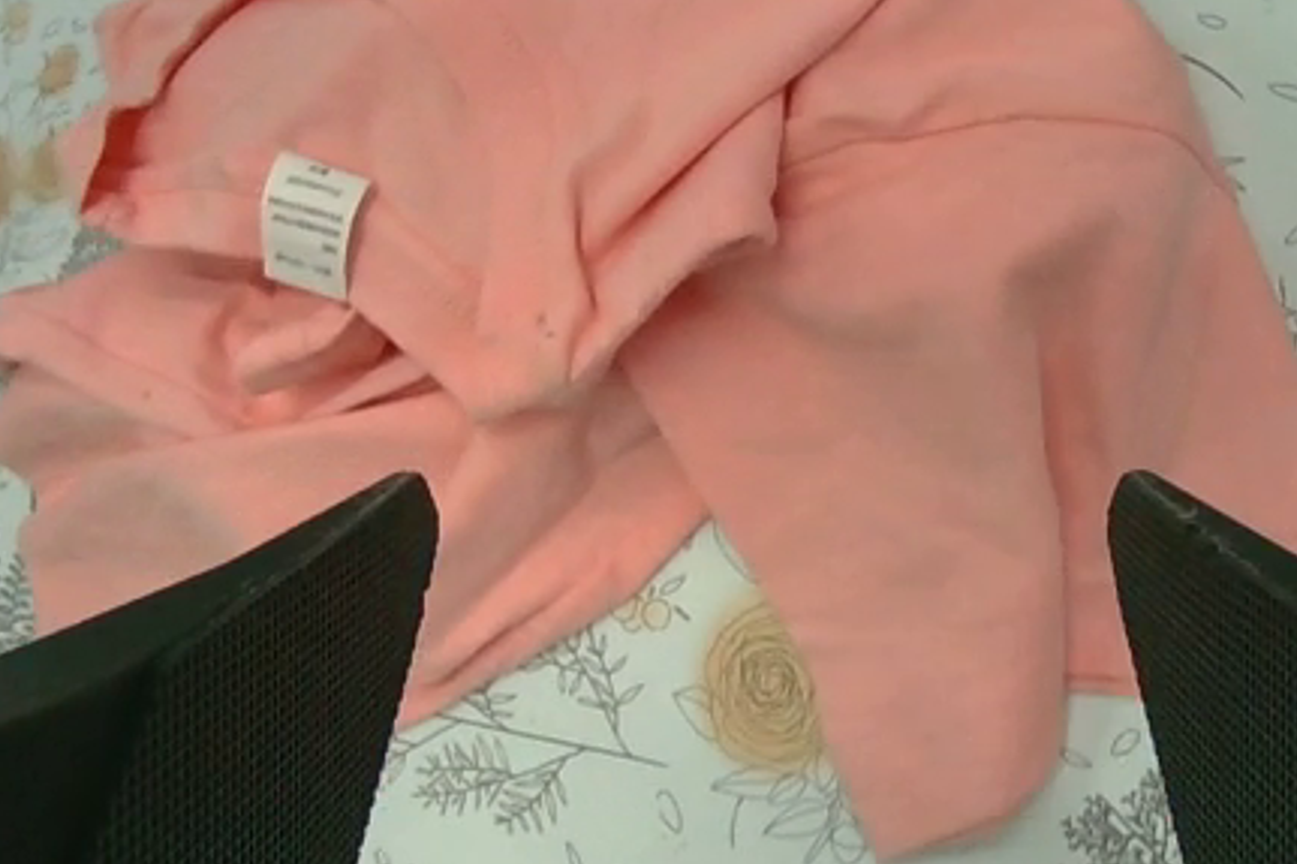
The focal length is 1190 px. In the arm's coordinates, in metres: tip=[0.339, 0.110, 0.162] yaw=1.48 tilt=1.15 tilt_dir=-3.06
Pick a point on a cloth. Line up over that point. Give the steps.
Cloth: at (801, 212)
Spot straight below the gripper: (974, 562)
Offset right in the image ≈ -0.032 m
Offset up in the image ≈ 0.079 m
Image right, in the arm's axes = (cos(yaw), sin(yaw)) = (cos(1.48), sin(1.48)) = (0.091, 0.996)
Image up, in the arm's axes = (-sin(yaw), cos(yaw)) = (-0.996, 0.091)
Move = offset right * image right + offset up * image up = -0.032 * (0.091, 0.996) + 0.079 * (-0.996, 0.091) = (-0.082, -0.025) m
Target = tip + move = (0.339, 0.110) + (-0.082, -0.025) = (0.257, 0.085) m
Length of the move = sqrt((-0.082)^2 + (-0.025)^2) = 0.086 m
Lined up before moving (within 0.02 m)? 0.086 >= 0.02, so no
